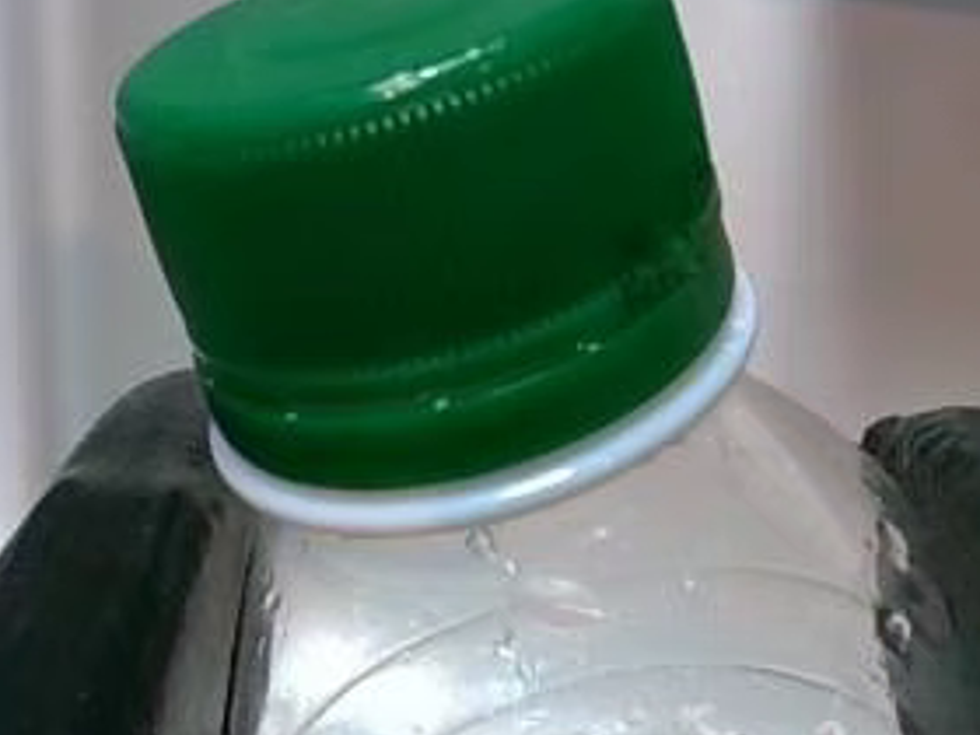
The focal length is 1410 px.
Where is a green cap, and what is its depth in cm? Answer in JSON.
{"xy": [421, 173], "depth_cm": 6.2}
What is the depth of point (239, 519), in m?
0.076
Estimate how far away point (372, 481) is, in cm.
7.1
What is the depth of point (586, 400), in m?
0.069
